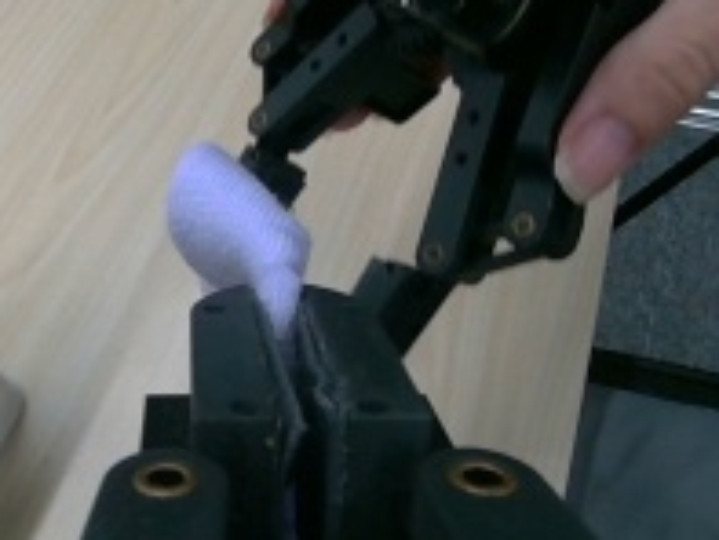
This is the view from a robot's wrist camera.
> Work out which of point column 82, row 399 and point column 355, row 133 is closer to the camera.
point column 82, row 399
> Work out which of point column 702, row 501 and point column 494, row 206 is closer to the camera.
point column 494, row 206
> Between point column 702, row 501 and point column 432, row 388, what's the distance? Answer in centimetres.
12.3
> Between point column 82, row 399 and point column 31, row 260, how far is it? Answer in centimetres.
8.0
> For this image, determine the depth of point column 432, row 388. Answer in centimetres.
32.5
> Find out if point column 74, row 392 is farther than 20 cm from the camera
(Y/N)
Y
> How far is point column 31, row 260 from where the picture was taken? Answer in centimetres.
35.1
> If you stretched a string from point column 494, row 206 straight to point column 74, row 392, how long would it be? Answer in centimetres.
19.9
